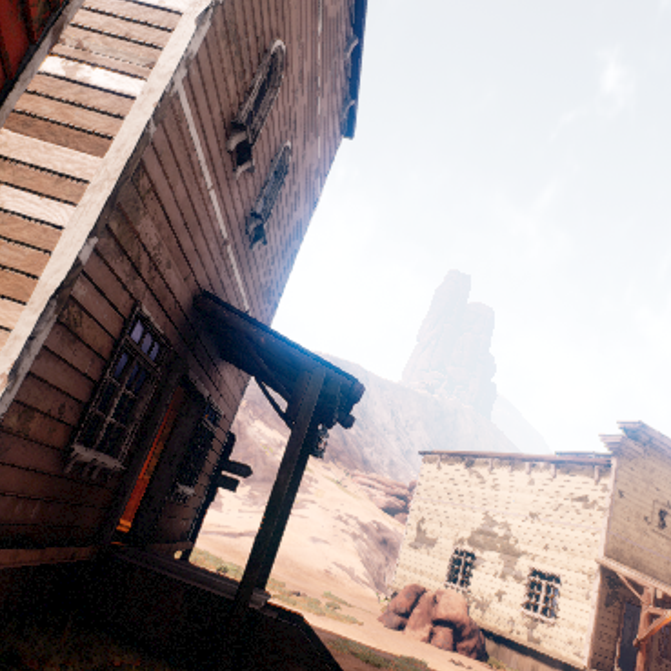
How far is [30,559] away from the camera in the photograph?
4898mm

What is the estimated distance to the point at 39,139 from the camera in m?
4.60

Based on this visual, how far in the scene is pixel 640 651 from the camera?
15688 mm

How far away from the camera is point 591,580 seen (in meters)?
18.9

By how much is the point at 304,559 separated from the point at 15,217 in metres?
29.2

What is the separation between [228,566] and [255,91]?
1571 cm

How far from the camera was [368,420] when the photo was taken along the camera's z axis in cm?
7527

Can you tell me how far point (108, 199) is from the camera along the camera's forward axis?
4.44 m

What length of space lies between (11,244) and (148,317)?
5.78 ft

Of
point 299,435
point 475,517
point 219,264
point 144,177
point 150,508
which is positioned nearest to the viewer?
point 144,177

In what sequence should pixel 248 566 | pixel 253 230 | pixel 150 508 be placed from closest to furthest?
1. pixel 248 566
2. pixel 150 508
3. pixel 253 230

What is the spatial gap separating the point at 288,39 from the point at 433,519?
73.9 ft

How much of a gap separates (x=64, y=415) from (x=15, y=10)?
341 centimetres

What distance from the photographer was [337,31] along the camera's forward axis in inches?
406

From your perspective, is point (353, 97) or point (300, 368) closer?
point (300, 368)

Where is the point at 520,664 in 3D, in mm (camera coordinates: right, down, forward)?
(6121, 10880, 19871)

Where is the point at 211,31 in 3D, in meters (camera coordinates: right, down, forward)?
(-1.17, -2.86, 5.35)

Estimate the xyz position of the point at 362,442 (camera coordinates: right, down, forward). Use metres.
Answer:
(3.12, 12.51, 68.99)

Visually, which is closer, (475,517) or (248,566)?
(248,566)

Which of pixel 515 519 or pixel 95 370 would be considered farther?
pixel 515 519

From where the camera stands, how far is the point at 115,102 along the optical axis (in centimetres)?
473

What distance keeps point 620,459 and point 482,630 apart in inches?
314

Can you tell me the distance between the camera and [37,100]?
4718 mm
